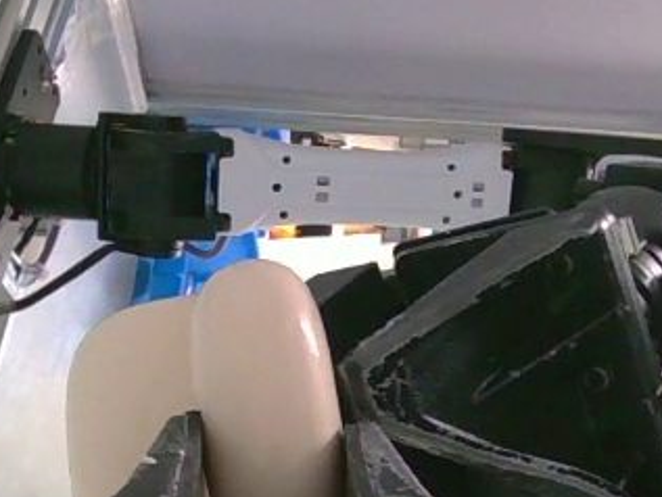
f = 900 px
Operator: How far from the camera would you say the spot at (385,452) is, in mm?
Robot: 119 millimetres or so.
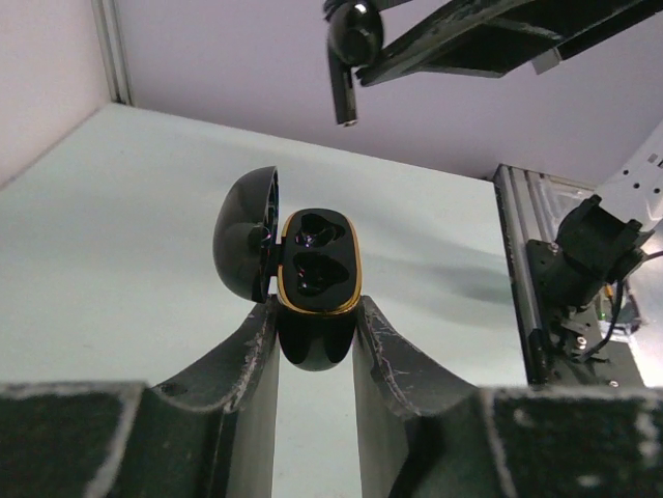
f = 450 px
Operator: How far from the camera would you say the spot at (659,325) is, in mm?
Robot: 586 millimetres or so.
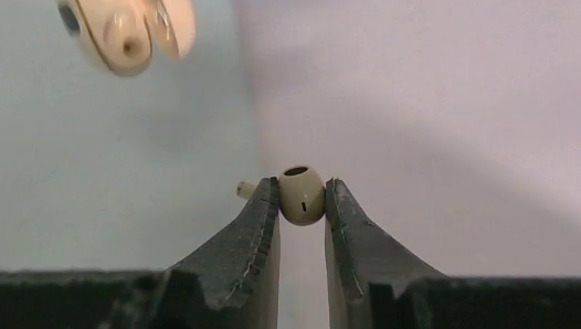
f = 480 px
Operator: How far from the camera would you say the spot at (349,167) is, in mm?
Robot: 636 millimetres or so.
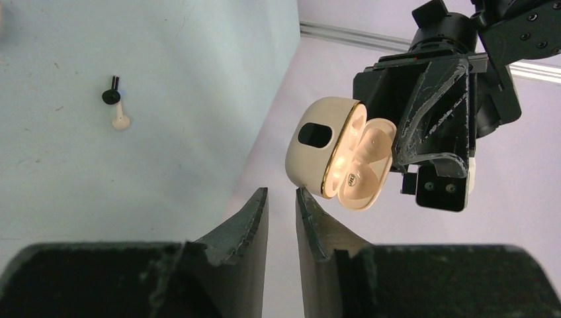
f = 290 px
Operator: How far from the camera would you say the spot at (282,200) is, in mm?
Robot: 677 millimetres or so.
